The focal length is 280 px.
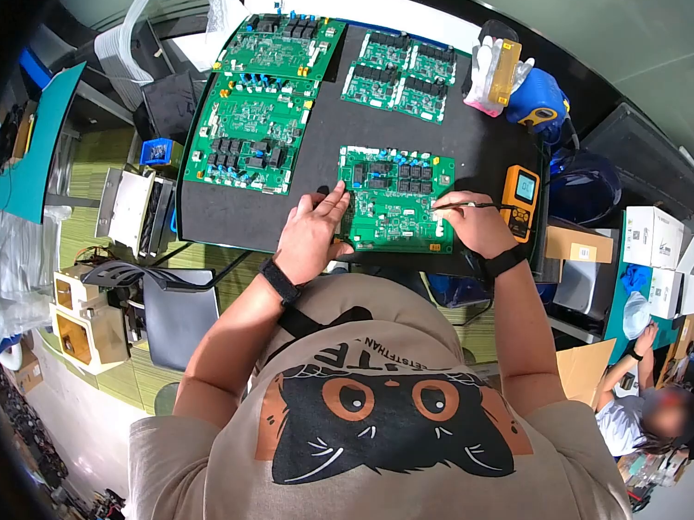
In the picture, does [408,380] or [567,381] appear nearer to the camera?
[408,380]

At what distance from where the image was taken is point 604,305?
884 mm

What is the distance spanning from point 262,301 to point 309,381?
164mm

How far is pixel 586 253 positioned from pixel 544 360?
507 mm

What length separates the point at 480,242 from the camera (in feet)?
1.115

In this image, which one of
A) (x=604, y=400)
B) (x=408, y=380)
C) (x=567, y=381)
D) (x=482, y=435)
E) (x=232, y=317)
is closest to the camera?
(x=482, y=435)

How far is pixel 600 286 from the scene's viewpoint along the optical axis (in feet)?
2.821

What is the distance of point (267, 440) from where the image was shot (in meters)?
0.164

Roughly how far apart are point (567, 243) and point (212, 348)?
78.5cm

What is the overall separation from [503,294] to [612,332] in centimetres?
79.3

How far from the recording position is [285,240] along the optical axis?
379 mm

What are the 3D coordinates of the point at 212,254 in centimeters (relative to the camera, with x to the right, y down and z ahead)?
(-67.4, -2.6, 129.2)

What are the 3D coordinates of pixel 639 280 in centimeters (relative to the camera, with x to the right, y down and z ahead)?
(96.7, 7.4, 56.6)

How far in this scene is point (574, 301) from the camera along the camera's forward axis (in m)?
0.921

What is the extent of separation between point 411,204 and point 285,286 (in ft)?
0.817

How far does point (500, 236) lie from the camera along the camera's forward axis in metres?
0.325

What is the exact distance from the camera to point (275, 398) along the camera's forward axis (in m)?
0.194

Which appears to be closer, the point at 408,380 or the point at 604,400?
the point at 408,380

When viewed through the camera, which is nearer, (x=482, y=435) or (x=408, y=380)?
(x=482, y=435)

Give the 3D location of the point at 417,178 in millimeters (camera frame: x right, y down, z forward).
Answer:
(114, -135, 446)

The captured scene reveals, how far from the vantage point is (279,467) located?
146 millimetres

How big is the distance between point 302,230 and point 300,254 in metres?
0.034

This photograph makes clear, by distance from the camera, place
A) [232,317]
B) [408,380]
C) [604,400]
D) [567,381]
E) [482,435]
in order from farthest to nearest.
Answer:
[604,400] → [567,381] → [232,317] → [408,380] → [482,435]
